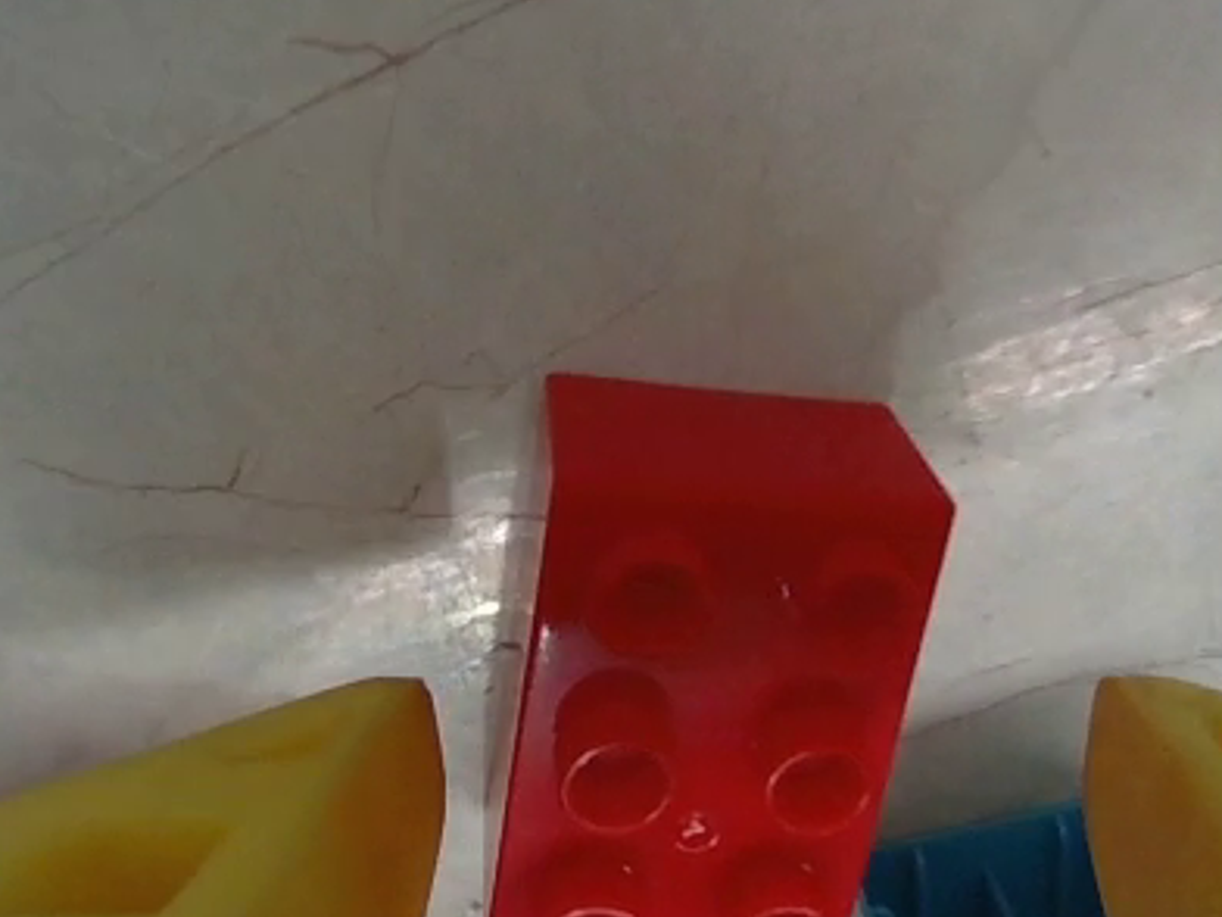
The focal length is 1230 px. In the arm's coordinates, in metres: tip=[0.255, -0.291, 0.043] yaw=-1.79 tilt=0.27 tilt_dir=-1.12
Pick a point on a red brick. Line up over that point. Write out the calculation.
Red brick: pixel (709, 681)
Where the gripper would land: (750, 710)
Gap right in the image ≈ -0.004 m
Gap up in the image ≈ 0.003 m
Image right, in the arm's axes = (cos(yaw), sin(yaw)) = (cos(-1.79), sin(-1.79)) = (-0.217, -0.976)
Image up, in the arm's axes = (-sin(yaw), cos(yaw)) = (0.976, -0.217)
Move = gap right * image right + gap up * image up = -0.004 * (-0.217, -0.976) + 0.003 * (0.976, -0.217) = (0.004, 0.003) m
Goal = tip + move = (0.255, -0.291) + (0.004, 0.003) = (0.259, -0.288) m
Length of the move = sqrt(0.004^2 + 0.003^2) = 0.005 m
Lined up to begin with (within 0.02 m)? 0.005 < 0.02, so yes
